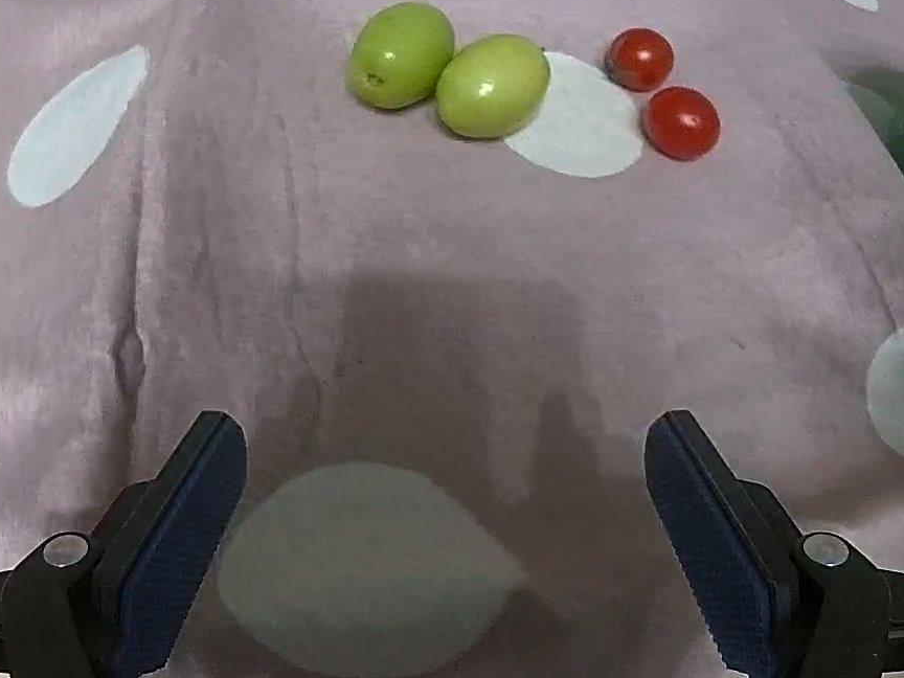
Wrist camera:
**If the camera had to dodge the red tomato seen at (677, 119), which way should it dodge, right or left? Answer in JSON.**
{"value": "left"}

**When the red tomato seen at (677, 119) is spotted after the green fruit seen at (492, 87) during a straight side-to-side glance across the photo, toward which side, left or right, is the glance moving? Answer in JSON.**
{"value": "right"}

